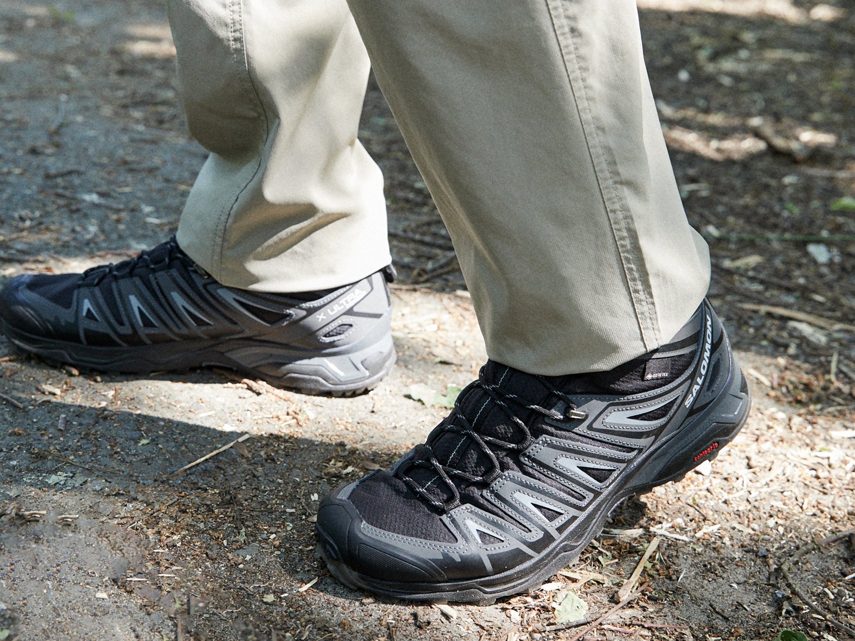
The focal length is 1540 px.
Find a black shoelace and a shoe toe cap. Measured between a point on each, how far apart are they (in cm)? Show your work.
Black shoelace: at (483, 444), depth ≈ 90.6 cm
Shoe toe cap: at (370, 546), depth ≈ 88.4 cm
Offset across the image ≈ 8.6 cm
Depth offset = 90.6 - 88.4 = 2.2 cm
Straight-line distance = √(offset across the image² + depth offset²) = √(8.6² + 2.2²) = 8.9 cm
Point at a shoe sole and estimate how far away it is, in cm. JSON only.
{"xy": [588, 529], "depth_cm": 91.9}
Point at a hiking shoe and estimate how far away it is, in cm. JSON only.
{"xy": [533, 472], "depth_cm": 90.4}
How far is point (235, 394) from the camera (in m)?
1.107
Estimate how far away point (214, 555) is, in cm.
90.9
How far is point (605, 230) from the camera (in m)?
0.844
